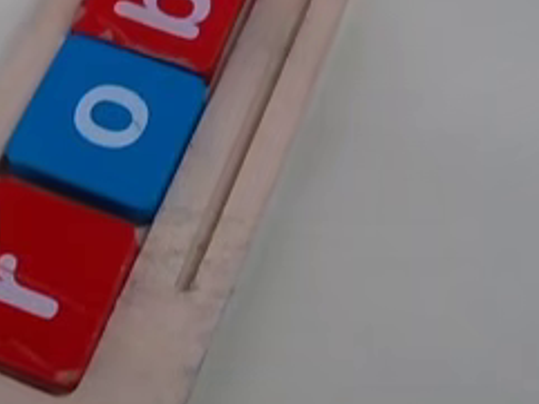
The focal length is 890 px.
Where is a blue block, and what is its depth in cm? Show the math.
Position in the image: (112, 114)
Edge pixels: (33, 94), (182, 155)
Size in the image = sqrt((182 - 33)^2 + (155 - 94)^2) = 161 px
Actual size: about 3.1 cm
Distance = focal length * actual size / size in the image = 890 * 3.1 / 161 = 17.1 cm
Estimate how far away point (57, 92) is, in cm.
16.9
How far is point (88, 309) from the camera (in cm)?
15.3
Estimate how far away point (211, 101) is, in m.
0.175
